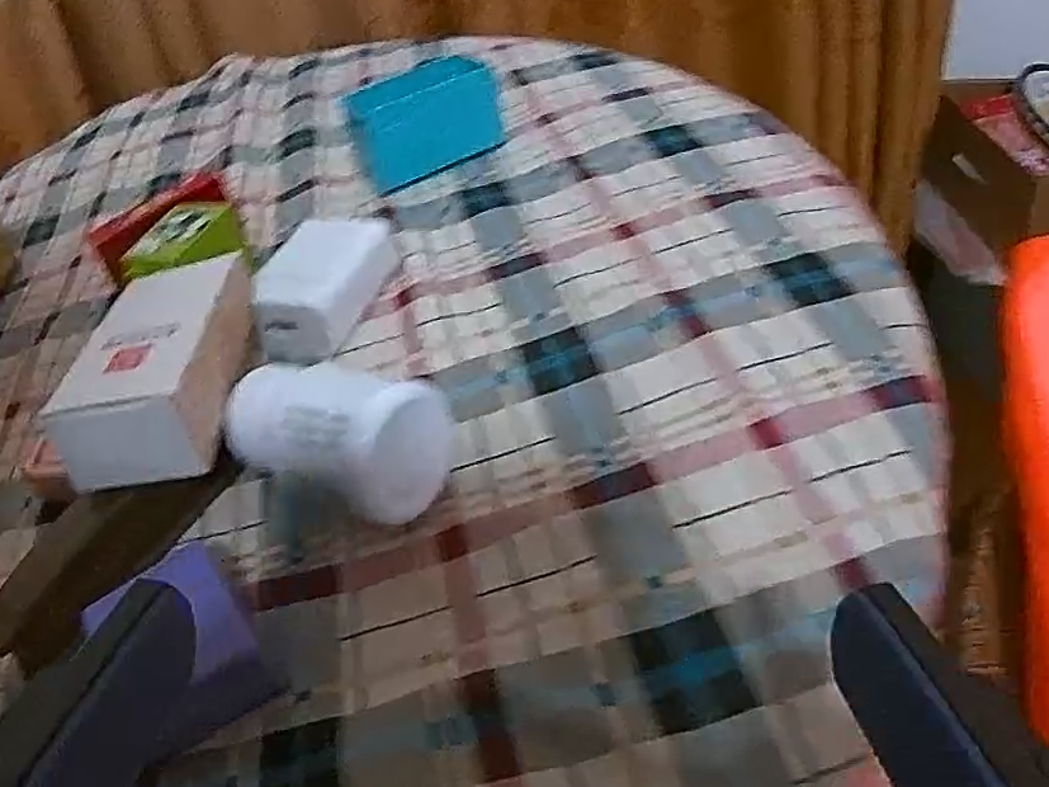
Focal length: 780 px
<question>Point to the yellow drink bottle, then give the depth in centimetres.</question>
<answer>Not visible</answer>
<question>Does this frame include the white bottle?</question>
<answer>Yes</answer>
